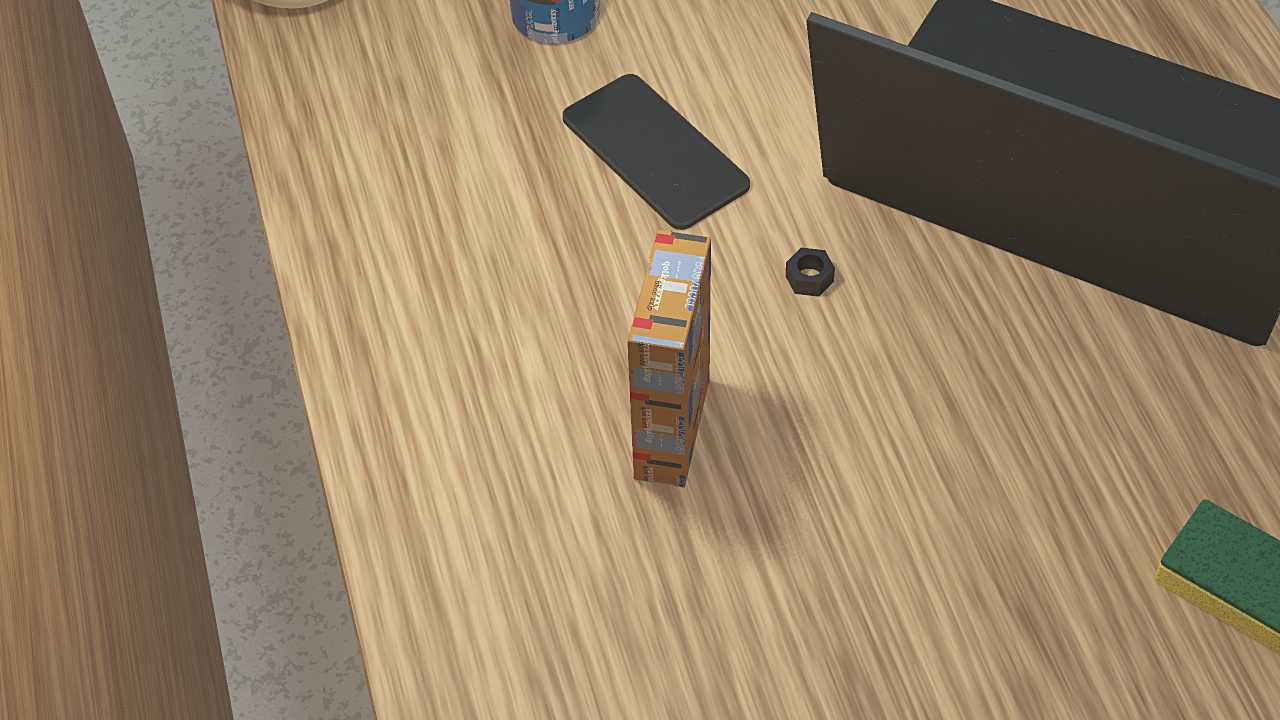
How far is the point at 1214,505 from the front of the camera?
1305mm

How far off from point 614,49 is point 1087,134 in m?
0.481

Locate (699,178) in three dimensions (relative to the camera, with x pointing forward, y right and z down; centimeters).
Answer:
(151.8, 4.7, -14.3)

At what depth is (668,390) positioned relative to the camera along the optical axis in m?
1.265

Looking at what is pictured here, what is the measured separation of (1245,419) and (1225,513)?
10.7cm

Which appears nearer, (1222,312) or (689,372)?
(689,372)

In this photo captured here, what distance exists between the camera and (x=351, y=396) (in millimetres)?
1411

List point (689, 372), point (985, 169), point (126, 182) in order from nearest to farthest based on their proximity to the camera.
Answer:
point (689, 372) < point (985, 169) < point (126, 182)

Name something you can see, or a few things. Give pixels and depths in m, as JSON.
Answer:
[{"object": "laptop", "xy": [1063, 155], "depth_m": 1.310}, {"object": "nut", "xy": [810, 262], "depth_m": 1.466}]

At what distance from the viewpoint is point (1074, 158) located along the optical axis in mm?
1307

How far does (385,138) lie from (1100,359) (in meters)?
0.590

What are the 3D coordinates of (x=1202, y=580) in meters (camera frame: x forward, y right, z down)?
(1.271, 0.370, 0.145)

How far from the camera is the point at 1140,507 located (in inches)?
52.74

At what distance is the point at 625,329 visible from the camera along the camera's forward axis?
56.75 inches

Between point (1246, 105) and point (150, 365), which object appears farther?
point (150, 365)

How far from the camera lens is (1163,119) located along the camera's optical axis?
5.050 ft

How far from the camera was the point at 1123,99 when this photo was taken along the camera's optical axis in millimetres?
1553

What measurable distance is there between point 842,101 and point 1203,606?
1.419 ft
